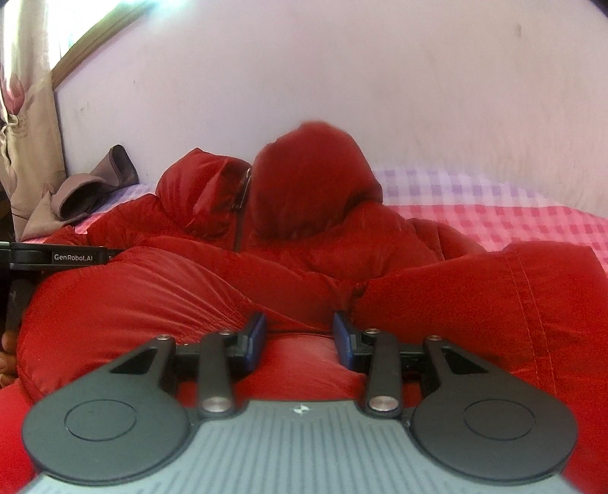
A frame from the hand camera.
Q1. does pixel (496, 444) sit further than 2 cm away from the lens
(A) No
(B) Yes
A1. (B) Yes

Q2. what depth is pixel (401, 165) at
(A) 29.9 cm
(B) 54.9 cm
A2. (A) 29.9 cm

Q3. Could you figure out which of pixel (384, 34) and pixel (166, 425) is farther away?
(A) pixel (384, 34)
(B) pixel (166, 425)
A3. (A) pixel (384, 34)

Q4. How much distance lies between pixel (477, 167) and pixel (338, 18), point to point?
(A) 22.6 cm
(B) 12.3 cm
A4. (A) 22.6 cm

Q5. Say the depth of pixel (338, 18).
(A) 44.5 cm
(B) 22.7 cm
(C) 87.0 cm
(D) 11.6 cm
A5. (B) 22.7 cm

